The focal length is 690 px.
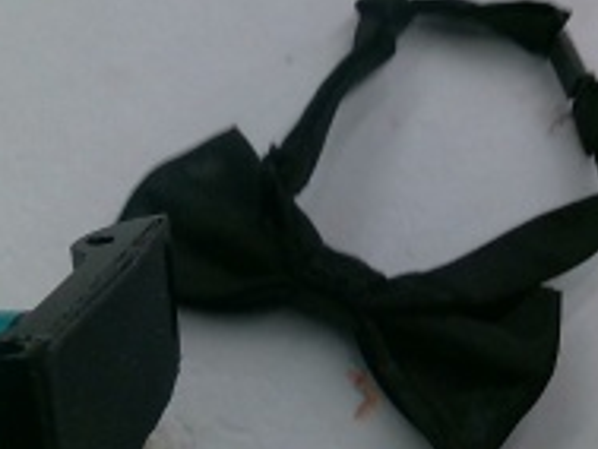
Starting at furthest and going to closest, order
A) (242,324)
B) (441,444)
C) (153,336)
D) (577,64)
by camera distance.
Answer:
(577,64), (242,324), (441,444), (153,336)

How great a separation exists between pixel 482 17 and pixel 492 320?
0.300ft

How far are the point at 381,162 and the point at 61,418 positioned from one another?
0.118m

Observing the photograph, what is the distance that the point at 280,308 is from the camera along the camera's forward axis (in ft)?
0.520

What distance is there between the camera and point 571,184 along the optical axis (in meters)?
0.172

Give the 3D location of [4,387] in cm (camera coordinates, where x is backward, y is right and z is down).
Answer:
(-6.7, -2.8, 1.5)

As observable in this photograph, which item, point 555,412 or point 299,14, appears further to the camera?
point 299,14

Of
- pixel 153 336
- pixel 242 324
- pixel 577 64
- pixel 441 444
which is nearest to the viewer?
pixel 153 336

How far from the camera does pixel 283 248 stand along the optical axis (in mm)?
149

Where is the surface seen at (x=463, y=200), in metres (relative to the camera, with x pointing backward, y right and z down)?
(-0.170, 0.042, -0.006)

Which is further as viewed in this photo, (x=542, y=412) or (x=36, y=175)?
(x=36, y=175)

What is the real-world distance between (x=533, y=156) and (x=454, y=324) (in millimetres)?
60

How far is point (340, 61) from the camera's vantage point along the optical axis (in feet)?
0.623

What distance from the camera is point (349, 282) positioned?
14.4 centimetres

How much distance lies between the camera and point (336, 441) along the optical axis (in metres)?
0.146

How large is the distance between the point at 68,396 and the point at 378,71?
0.139 meters

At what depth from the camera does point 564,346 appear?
154 millimetres

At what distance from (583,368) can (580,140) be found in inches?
2.41

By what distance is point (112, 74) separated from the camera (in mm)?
188

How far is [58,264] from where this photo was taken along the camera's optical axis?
0.538 ft

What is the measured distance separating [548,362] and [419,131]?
0.071 m

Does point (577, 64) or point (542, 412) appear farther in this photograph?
point (577, 64)

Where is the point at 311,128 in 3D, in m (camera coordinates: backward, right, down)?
(-0.166, 0.003, -0.023)
